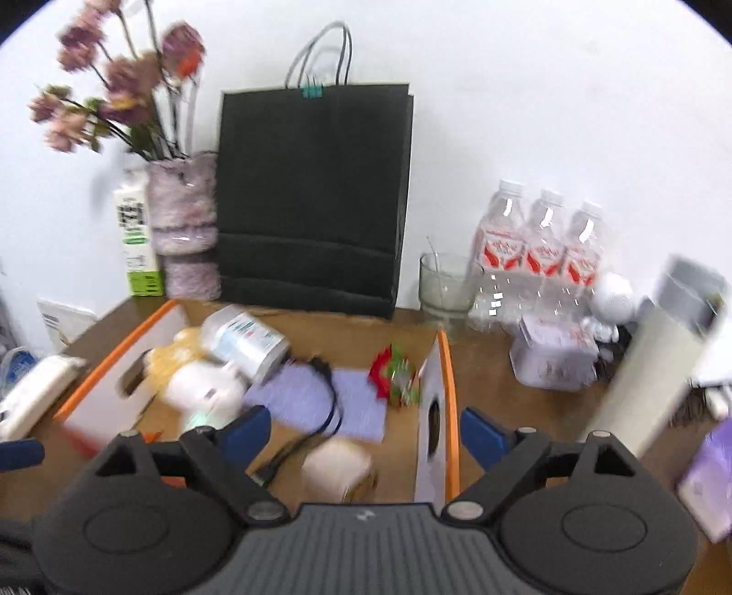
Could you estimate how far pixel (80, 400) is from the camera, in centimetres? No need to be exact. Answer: 22
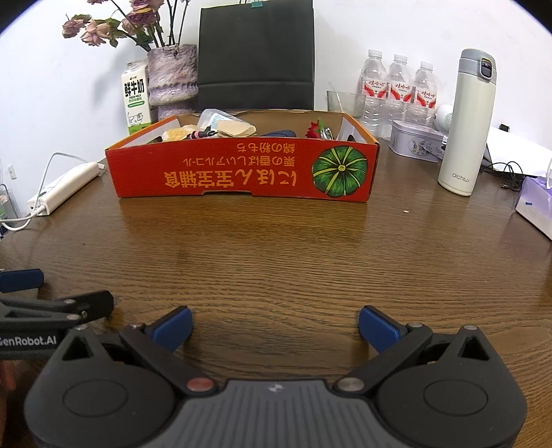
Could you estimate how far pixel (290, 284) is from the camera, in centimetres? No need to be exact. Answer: 18
